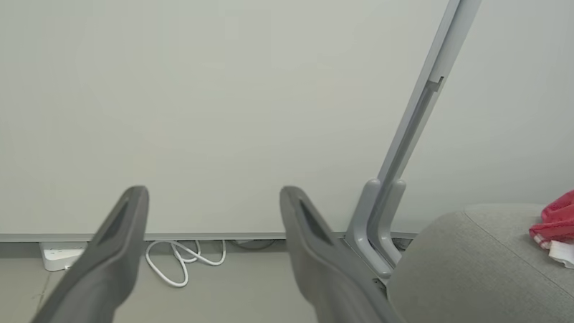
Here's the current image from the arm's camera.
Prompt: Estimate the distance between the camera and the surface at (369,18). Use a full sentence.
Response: In this image, the depth of the surface at (369,18) is roughly 28.2 inches.

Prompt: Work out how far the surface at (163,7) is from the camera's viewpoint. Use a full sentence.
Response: Seen from the camera, the surface at (163,7) lies at a depth of 22.1 inches.

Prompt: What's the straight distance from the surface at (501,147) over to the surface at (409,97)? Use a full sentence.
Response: The surface at (501,147) and the surface at (409,97) sit about 14.2 inches from each other.

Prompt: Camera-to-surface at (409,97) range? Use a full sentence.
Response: Looking through the camera, the surface at (409,97) is about 33.2 inches away.

